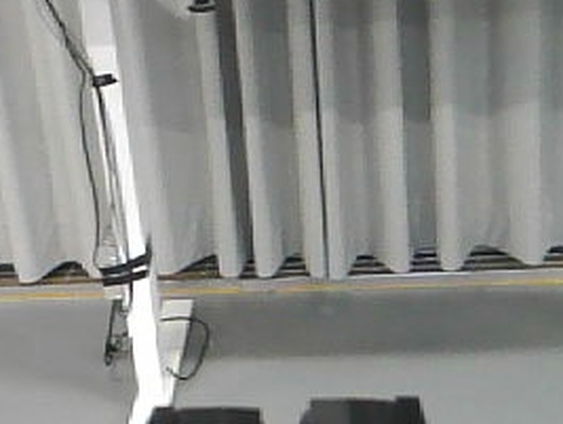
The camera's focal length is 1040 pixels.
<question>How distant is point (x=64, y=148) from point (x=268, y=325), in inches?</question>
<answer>22.0 in</answer>
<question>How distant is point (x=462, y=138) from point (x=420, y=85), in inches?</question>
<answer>5.5 in</answer>
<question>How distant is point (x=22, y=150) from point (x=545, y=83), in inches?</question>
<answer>41.9 in</answer>
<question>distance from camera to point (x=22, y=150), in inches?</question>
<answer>84.1 in</answer>
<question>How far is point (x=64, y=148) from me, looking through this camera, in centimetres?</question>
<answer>214.1 cm</answer>
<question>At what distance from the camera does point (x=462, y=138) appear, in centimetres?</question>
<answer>207.1 cm</answer>
